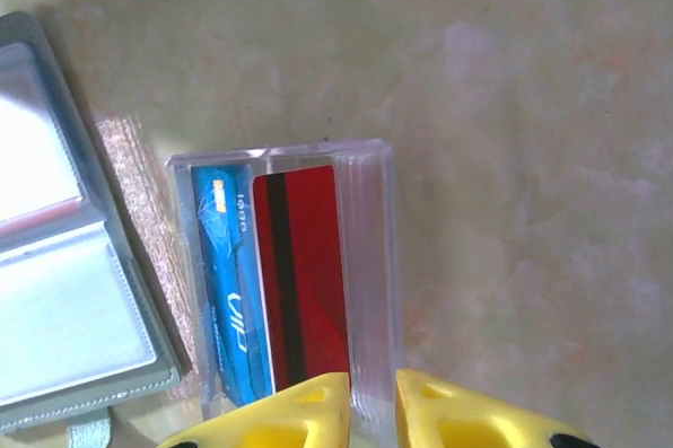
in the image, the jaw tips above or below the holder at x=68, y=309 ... below
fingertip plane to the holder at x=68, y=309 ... 0.079 metres
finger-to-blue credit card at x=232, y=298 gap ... 0.073 metres
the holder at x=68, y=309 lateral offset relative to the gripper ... 0.125 metres left
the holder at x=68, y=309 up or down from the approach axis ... down
